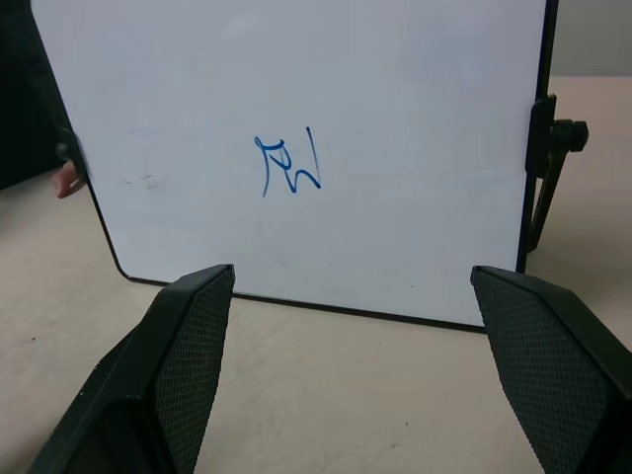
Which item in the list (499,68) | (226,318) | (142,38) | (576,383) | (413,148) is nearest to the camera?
(576,383)

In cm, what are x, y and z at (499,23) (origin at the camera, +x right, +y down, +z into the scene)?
(7.7, -8.7, 15.7)

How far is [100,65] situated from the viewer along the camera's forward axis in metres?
0.239

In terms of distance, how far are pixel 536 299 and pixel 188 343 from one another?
0.066 meters

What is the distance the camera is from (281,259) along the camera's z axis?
0.246 m

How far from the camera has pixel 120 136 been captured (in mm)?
256

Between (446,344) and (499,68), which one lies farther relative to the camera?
(446,344)

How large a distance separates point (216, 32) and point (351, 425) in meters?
0.210

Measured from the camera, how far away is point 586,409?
6.1 cm

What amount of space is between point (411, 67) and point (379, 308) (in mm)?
133

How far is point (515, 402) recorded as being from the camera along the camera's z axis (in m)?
0.081

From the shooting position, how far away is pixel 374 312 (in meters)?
0.236

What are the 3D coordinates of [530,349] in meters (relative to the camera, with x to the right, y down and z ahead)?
(0.043, 0.022, 0.076)

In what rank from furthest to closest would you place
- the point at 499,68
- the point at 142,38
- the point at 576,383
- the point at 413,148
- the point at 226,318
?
the point at 142,38 > the point at 413,148 > the point at 499,68 > the point at 226,318 > the point at 576,383

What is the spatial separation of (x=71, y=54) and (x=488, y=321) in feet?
0.922

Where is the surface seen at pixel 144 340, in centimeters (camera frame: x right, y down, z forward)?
(-2.8, 1.7, 6.4)

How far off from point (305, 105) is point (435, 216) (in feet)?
0.290

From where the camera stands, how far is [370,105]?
0.620 ft

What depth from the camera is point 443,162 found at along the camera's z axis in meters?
0.187

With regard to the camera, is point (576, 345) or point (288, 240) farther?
point (288, 240)

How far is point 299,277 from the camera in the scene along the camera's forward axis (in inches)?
9.70

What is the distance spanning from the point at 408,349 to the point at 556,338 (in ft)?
0.500

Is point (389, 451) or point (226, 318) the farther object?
point (389, 451)
